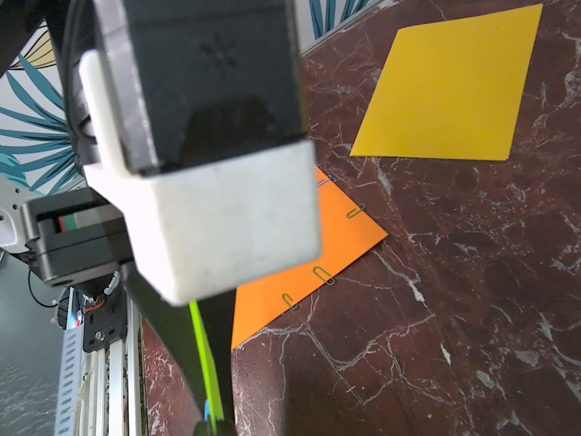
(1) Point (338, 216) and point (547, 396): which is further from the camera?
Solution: point (338, 216)
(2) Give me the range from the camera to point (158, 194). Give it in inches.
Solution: approx. 1.9 in
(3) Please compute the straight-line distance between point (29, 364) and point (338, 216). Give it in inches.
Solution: approx. 19.3 in
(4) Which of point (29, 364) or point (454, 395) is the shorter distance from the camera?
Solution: point (454, 395)
